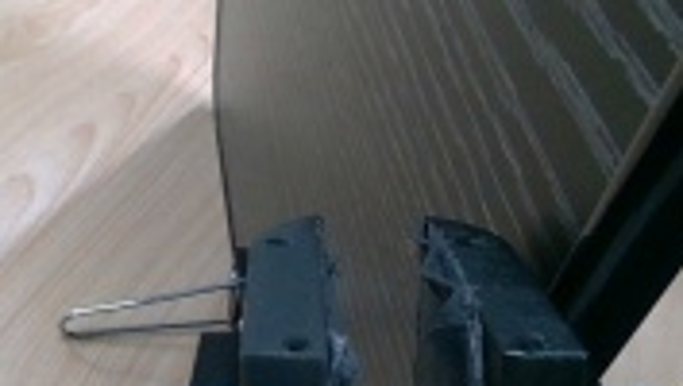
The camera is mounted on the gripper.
far object pixel [102, 256] vs pixel [584, 79] = pixel [102, 256]
distance camera to pixel [376, 144] (mm) = 174
more remote of pixel [233, 187] and pixel [430, 71] = pixel [233, 187]
lens-to-pixel [140, 164] distance (mm) = 381
pixel [580, 283] range from camera (mm) = 85
